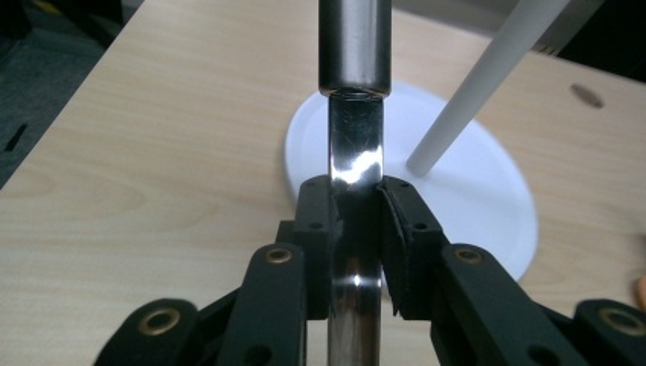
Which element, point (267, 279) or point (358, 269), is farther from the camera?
point (358, 269)

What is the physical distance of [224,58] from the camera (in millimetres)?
297

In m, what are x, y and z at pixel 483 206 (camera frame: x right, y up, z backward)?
(0.125, -0.018, -0.257)

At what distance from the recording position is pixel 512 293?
0.060m

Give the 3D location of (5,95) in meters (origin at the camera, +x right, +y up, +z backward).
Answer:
(-0.912, 0.251, -0.941)

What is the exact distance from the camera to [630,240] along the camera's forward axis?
0.975 feet

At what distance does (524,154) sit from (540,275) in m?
0.136

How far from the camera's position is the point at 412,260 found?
77 mm

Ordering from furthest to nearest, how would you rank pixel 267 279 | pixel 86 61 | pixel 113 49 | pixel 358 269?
pixel 86 61
pixel 113 49
pixel 358 269
pixel 267 279

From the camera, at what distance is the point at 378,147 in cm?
10.4

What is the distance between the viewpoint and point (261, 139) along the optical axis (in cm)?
25.3

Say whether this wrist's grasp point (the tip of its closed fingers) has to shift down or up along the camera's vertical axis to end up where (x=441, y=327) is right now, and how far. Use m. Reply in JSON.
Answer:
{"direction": "down", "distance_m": 0.025}

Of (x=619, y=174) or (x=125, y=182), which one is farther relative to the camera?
(x=619, y=174)

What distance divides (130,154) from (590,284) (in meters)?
0.349

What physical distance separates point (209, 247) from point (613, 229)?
34.8 cm

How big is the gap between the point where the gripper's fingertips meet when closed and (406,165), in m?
0.156

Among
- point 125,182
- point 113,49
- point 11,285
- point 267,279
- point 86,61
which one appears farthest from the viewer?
point 86,61

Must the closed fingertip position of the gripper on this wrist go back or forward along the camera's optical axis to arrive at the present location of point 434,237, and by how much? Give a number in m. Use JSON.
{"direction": "back", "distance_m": 0.036}

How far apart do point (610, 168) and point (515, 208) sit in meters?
0.187

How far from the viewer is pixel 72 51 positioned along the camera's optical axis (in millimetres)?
1088

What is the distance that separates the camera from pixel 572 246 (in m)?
0.273

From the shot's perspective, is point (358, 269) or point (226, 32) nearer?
point (358, 269)

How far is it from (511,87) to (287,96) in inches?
11.48

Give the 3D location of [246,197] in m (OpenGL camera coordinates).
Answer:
(-0.052, -0.010, -0.220)

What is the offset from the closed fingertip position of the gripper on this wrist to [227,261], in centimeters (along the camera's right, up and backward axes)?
(-6.6, -3.8, -7.9)

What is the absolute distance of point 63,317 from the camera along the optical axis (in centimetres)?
15.6

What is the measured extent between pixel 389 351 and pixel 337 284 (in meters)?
0.114
